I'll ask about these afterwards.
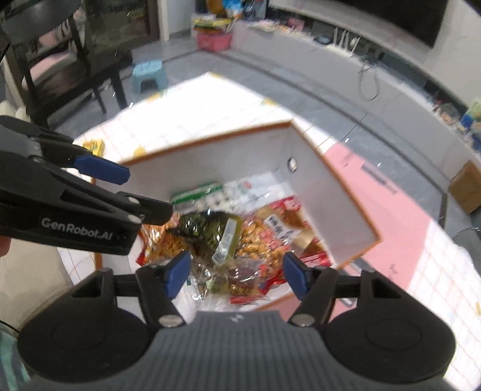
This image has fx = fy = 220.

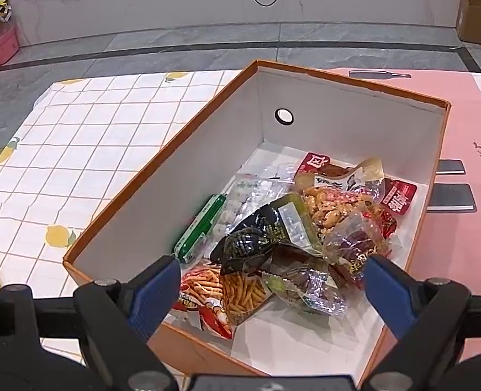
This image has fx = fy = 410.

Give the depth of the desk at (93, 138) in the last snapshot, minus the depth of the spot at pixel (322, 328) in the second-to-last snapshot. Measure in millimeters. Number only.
506
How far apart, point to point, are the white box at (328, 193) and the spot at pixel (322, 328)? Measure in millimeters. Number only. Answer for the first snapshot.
262
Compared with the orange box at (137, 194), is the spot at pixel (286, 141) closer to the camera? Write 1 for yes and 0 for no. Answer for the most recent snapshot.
0
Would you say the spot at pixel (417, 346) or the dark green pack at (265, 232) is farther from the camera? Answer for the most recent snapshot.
dark green pack at (265, 232)
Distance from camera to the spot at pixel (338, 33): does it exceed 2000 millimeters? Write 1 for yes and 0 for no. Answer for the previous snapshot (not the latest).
0
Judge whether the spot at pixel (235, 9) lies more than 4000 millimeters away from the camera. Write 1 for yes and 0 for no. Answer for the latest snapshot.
0
